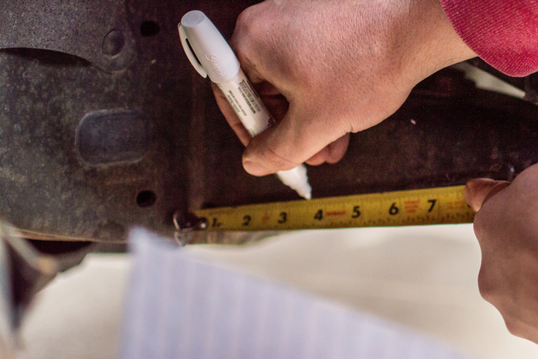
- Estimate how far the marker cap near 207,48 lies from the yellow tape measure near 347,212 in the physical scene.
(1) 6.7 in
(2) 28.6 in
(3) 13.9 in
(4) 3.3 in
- 1
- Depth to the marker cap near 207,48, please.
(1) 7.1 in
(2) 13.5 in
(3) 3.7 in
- 2
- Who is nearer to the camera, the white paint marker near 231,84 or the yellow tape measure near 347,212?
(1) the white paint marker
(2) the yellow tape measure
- 1
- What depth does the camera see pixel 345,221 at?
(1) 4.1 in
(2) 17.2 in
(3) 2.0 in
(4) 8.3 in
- 2
